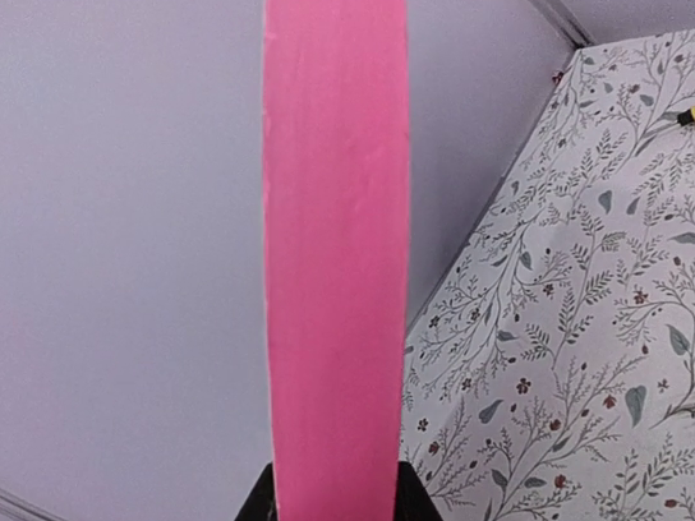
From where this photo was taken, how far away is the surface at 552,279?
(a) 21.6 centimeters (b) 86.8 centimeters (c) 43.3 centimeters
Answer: (c)
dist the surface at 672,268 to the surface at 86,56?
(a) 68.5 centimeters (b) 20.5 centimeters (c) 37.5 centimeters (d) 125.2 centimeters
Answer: (a)
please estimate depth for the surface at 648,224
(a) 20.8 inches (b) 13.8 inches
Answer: (b)
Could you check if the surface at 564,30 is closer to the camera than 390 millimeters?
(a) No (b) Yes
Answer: (a)
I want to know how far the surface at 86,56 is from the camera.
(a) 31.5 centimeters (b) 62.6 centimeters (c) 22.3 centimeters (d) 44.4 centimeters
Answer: (d)
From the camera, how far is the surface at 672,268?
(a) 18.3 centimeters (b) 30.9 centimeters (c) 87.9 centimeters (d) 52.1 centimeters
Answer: (b)
